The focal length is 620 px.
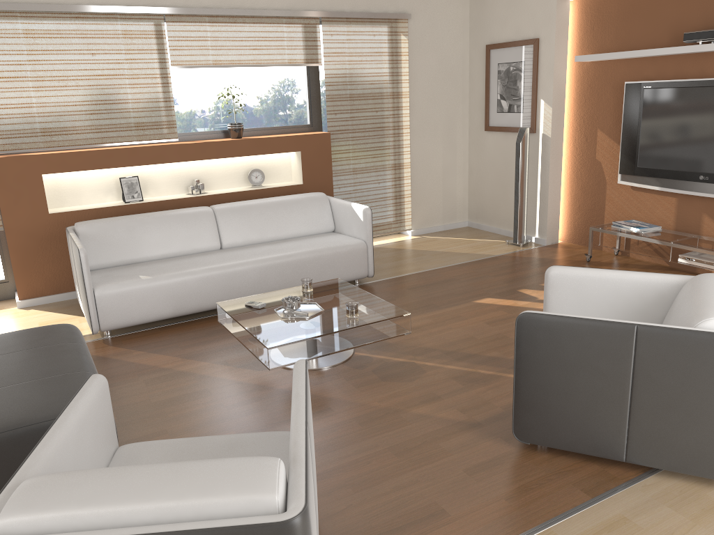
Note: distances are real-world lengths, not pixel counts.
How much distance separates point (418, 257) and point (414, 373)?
2.57 m

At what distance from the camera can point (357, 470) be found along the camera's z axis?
2655 mm

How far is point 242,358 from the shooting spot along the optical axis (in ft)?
12.6

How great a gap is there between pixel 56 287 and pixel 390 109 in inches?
142

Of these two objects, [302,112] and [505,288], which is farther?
[302,112]

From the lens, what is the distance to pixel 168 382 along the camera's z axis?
356 centimetres

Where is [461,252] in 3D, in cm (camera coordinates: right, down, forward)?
(103, -15, 611)

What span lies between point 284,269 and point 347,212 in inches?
34.5

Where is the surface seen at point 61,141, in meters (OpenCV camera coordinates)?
(-2.38, -1.02, 4.97)

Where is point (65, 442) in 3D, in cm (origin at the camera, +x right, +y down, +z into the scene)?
(-84, 50, 178)

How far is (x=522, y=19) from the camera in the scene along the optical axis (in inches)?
237

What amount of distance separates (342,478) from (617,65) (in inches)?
181

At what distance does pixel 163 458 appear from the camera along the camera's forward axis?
83.4 inches

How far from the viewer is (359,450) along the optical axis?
281 centimetres

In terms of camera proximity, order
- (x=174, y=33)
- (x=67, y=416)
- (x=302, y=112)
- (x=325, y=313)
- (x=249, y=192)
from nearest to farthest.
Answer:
(x=67, y=416), (x=325, y=313), (x=174, y=33), (x=249, y=192), (x=302, y=112)

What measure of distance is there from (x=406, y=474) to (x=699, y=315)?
133 cm

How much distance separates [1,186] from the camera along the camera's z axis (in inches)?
187

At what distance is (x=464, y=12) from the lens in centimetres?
662

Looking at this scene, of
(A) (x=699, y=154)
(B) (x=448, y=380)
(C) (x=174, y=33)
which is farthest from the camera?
(C) (x=174, y=33)

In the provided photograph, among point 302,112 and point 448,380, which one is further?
point 302,112

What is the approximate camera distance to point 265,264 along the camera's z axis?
15.4 ft

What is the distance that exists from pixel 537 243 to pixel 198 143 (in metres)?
3.46

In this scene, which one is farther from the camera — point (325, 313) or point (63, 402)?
point (325, 313)
